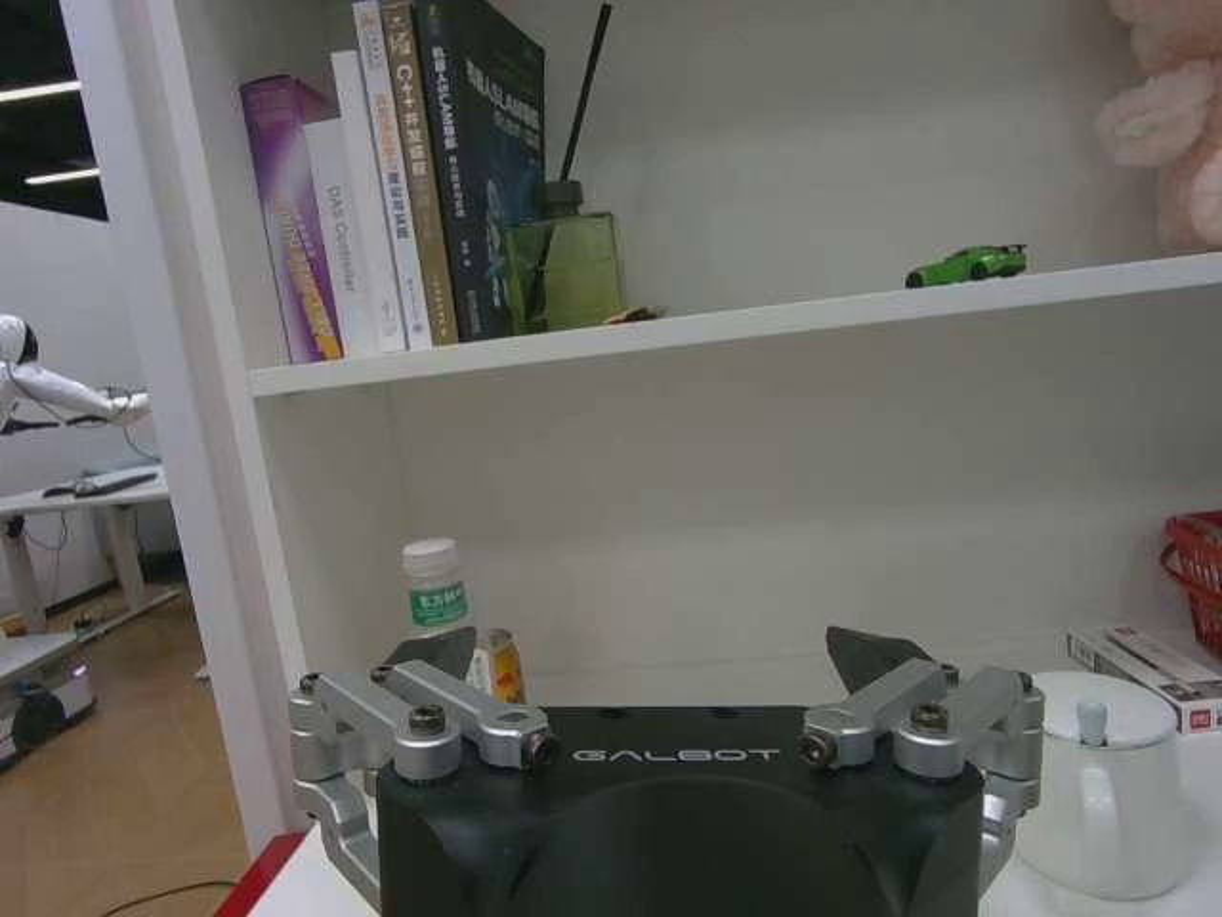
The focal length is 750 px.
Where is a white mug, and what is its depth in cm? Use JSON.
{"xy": [1104, 835], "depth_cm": 40.4}
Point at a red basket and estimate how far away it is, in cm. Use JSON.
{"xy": [1194, 553], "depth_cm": 63.5}
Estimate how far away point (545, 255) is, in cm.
59.7
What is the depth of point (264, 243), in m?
0.55
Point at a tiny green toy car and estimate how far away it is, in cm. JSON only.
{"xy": [978, 262], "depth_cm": 50.3}
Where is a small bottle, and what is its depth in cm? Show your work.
Pixel: (430, 562)
Edge pixels: (409, 589), (462, 585)
Size in pixels = sqrt((462 - 409)**2 + (589 - 585)**2) = 53 px
Actual size ~ 3.8 cm
Depth = focal length * actual size / size in pixels = 750 * 3.8 / 53 = 53.8 cm
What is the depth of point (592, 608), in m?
0.77
